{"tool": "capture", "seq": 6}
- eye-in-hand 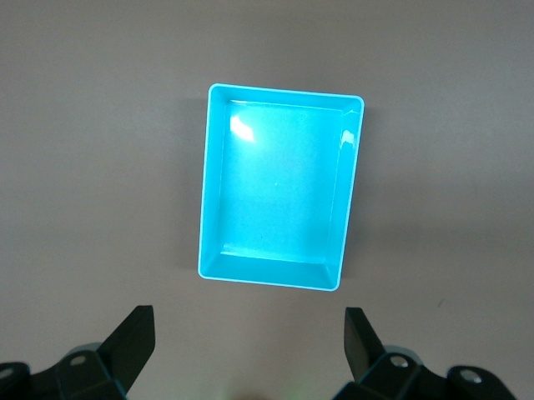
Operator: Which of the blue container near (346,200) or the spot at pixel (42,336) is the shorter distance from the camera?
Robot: the blue container near (346,200)
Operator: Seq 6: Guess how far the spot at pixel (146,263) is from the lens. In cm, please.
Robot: ~65.8 cm
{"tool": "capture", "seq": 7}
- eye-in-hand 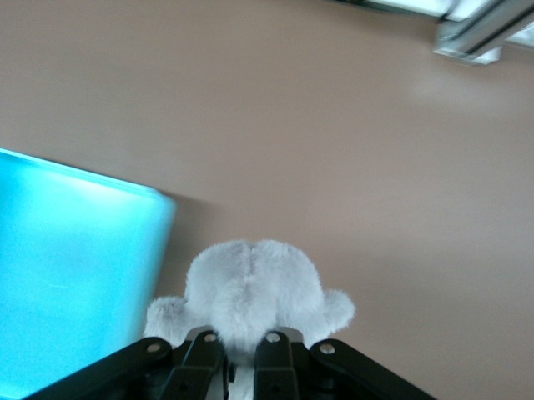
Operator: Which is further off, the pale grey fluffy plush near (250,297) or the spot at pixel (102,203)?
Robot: the spot at pixel (102,203)
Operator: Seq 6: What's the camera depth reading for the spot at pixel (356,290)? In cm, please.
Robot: ~65.7 cm
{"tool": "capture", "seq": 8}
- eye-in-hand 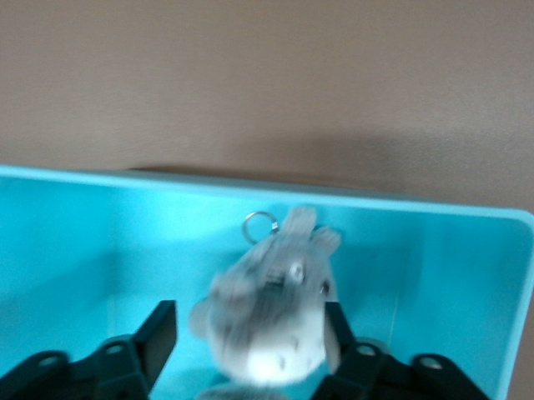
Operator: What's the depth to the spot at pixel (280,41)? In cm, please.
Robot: ~21.6 cm
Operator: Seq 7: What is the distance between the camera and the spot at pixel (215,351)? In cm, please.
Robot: ~10.9 cm
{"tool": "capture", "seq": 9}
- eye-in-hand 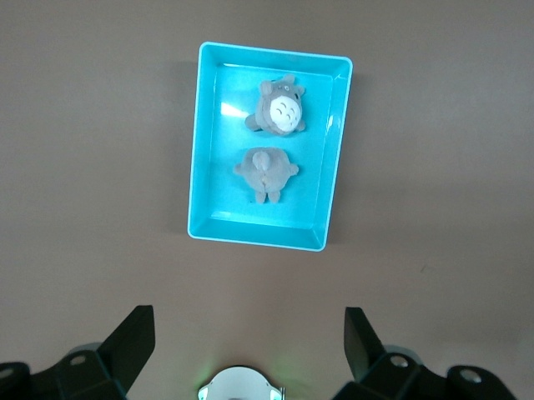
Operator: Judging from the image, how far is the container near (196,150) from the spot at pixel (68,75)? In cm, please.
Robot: ~30.2 cm
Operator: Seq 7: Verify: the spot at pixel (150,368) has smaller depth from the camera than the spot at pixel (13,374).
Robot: yep
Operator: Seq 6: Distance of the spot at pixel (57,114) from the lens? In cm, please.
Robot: ~60.9 cm
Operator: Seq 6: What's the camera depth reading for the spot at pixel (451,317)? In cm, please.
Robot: ~66.3 cm
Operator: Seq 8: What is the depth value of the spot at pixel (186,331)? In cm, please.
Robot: ~25.3 cm
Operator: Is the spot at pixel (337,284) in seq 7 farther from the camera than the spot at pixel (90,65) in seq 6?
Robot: nope
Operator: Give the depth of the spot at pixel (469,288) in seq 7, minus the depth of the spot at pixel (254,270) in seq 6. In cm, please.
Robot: -15.6 cm
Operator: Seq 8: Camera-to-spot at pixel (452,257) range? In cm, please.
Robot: ~19.2 cm
